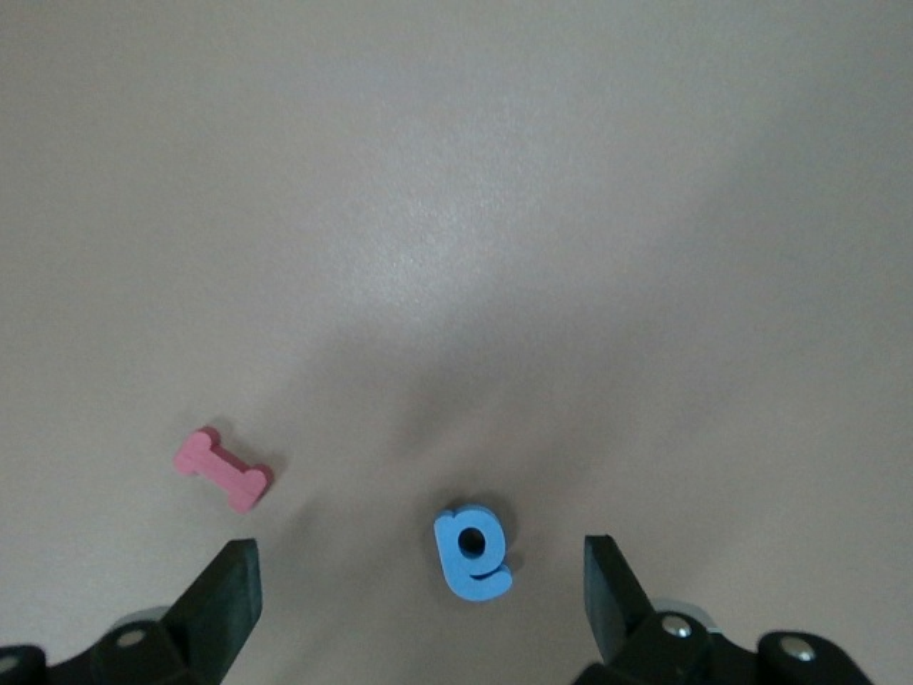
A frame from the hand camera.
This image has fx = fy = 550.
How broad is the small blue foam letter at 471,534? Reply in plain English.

From the image, the width of the small blue foam letter at 471,534 is estimated at 0.023 metres.

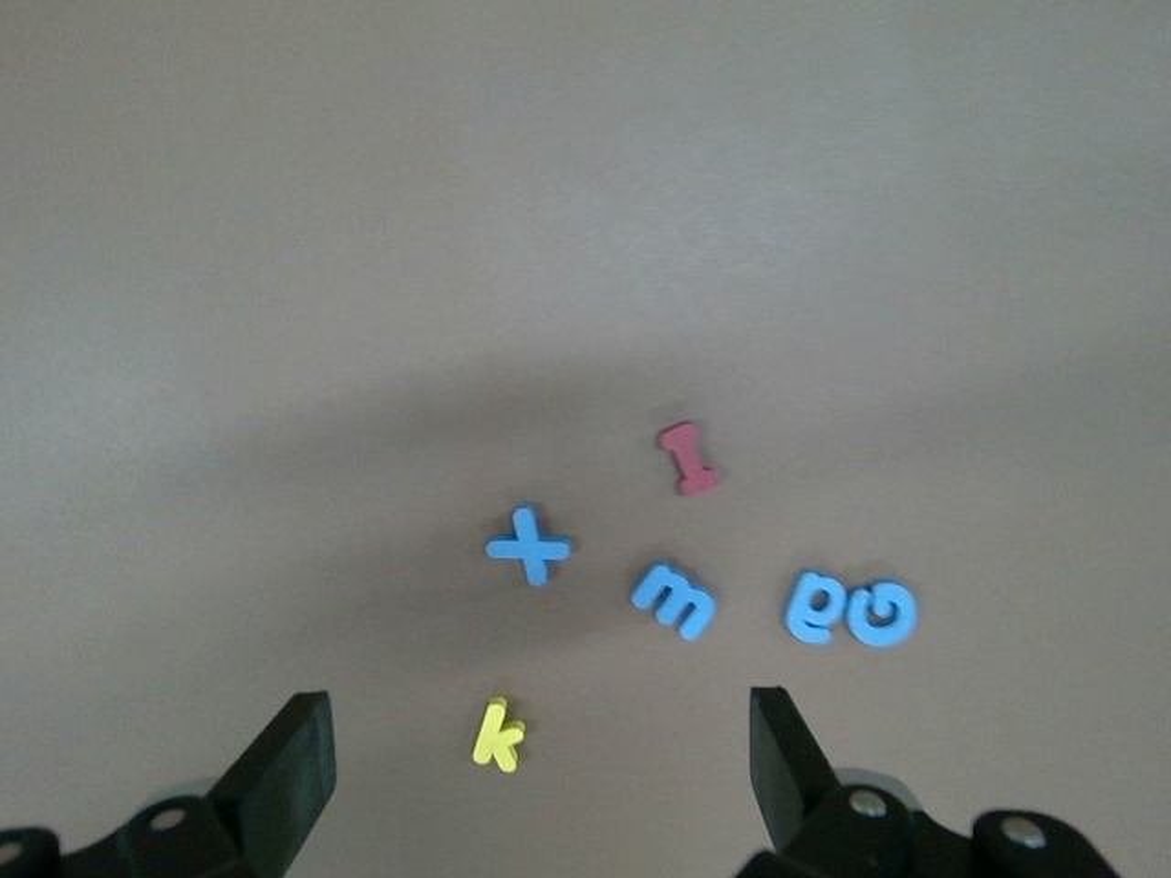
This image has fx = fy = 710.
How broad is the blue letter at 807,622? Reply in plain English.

From the image, the width of the blue letter at 807,622 is estimated at 0.023 metres.

